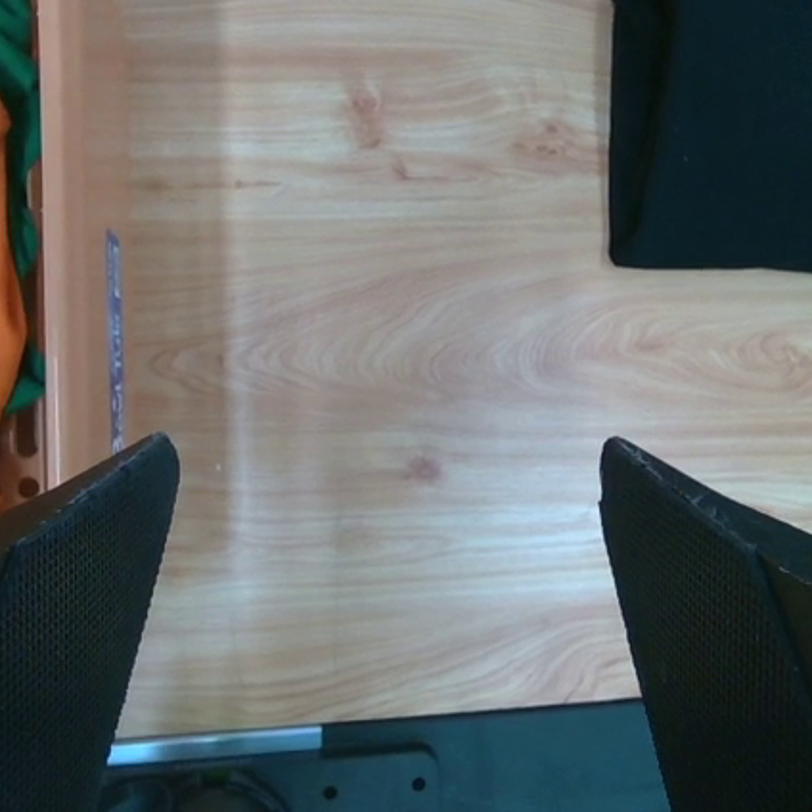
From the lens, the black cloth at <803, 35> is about 35.1 cm away.
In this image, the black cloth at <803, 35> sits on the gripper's right.
